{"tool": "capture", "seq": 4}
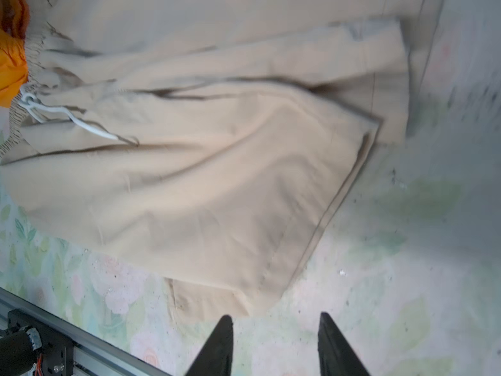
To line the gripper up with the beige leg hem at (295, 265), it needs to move twenty-two millimetres to the right.
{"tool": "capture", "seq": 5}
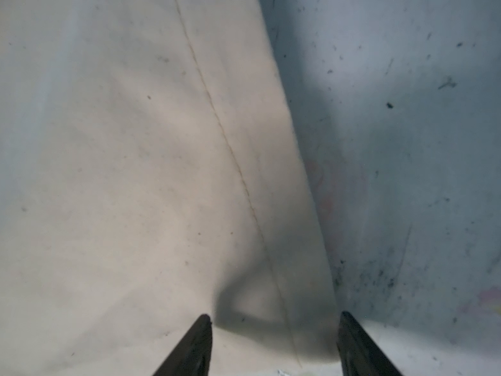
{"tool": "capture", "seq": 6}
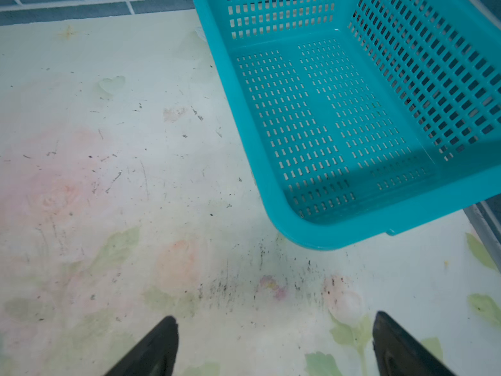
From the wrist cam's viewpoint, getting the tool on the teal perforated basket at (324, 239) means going up.
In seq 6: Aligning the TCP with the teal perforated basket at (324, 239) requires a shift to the right.
